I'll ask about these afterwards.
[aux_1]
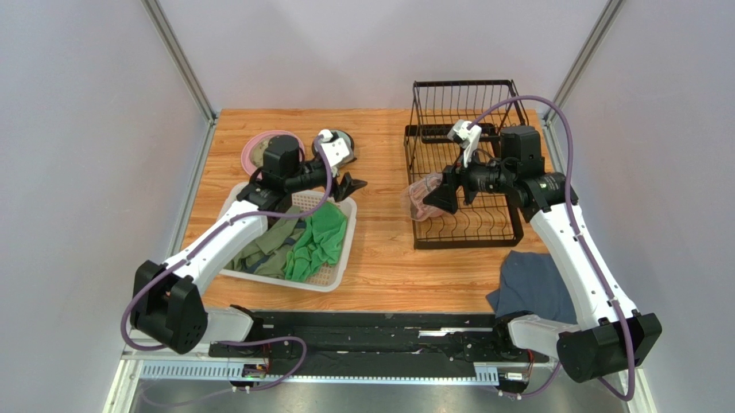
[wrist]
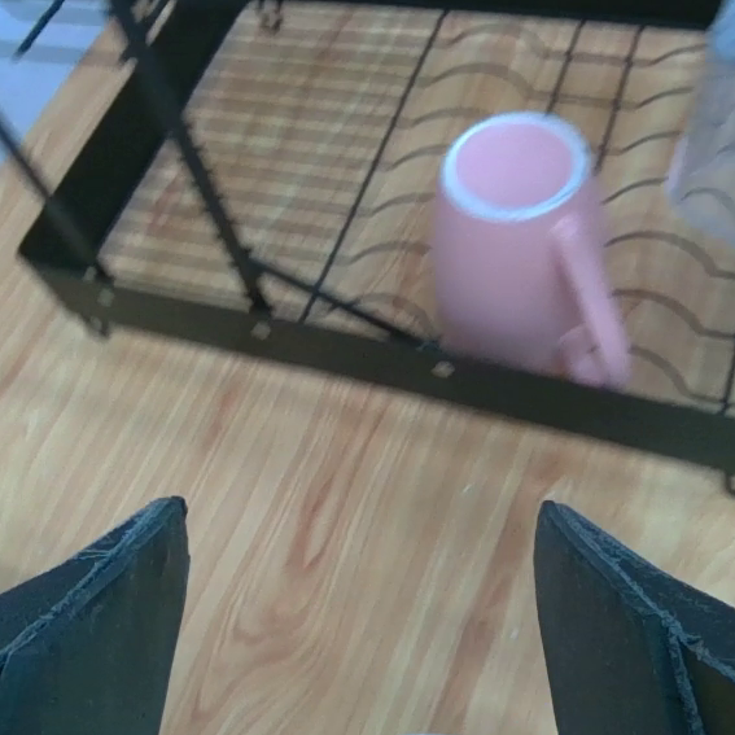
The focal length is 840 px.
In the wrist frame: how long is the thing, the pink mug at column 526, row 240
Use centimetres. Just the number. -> 11.2
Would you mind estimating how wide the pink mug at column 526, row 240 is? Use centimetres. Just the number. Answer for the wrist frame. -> 7.3
